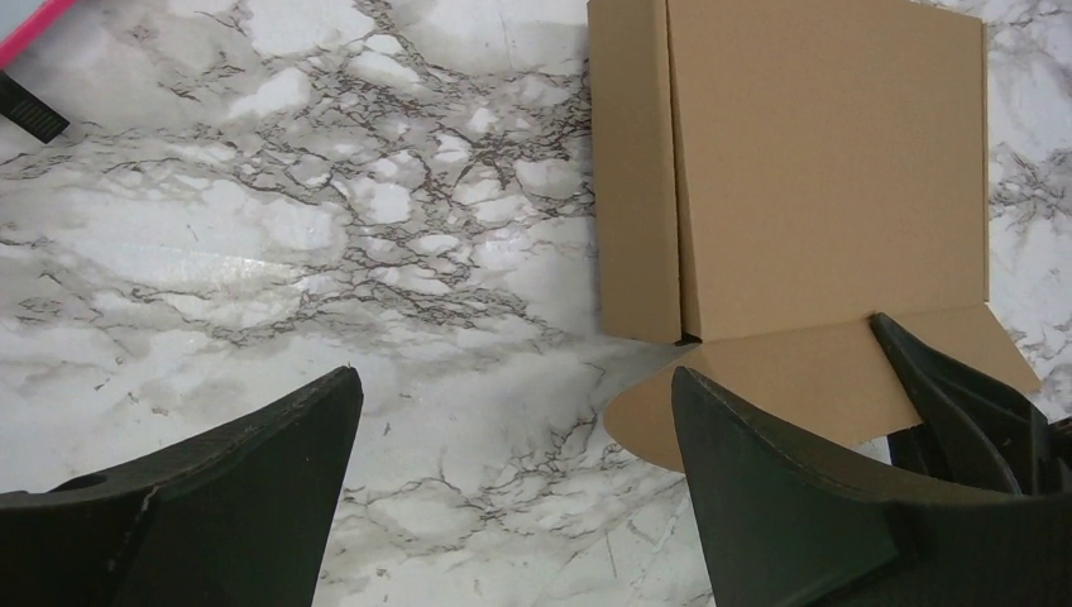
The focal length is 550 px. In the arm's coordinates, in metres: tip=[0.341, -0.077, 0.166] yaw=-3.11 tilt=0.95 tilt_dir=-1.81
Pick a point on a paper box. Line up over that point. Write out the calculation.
Paper box: at (823, 166)
Going straight down, the gripper lands at: (426, 354)
Offset right in the image ≈ 0.196 m
Offset up in the image ≈ 0.098 m
Image right, in the arm's axes = (cos(yaw), sin(yaw)) = (cos(-3.11), sin(-3.11)) = (-1.000, -0.032)
Image up, in the arm's axes = (-sin(yaw), cos(yaw)) = (0.032, -1.000)
Move = offset right × image right + offset up × image up = 0.196 × (-1.000, -0.032) + 0.098 × (0.032, -1.000) = (-0.193, -0.104) m
Target = tip + move = (0.341, -0.077) + (-0.193, -0.104) = (0.148, -0.181) m
Distance to move = √((-0.193)² + (-0.104)²) = 0.219 m
Lined up to begin with (within 0.02 m)? 0.219 ≥ 0.02, so no
